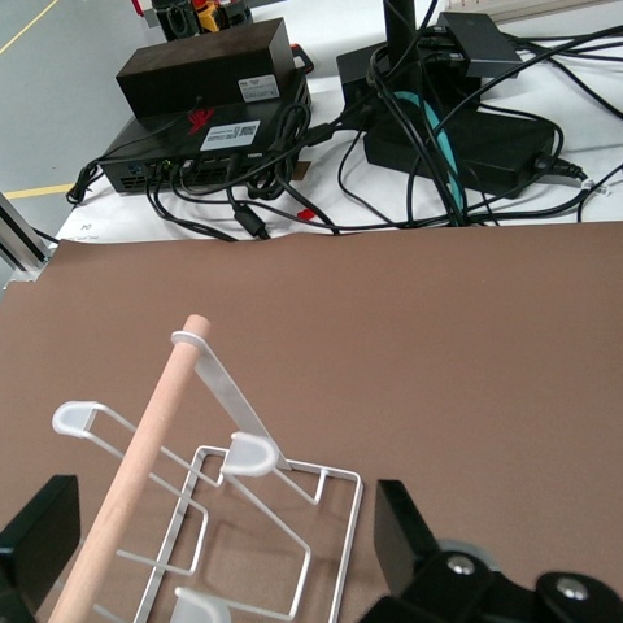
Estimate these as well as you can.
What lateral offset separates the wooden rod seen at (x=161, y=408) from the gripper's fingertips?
3.5 cm left
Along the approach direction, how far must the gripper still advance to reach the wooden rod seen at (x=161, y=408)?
7.1 cm
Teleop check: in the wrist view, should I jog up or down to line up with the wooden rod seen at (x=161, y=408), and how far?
1.4 cm up
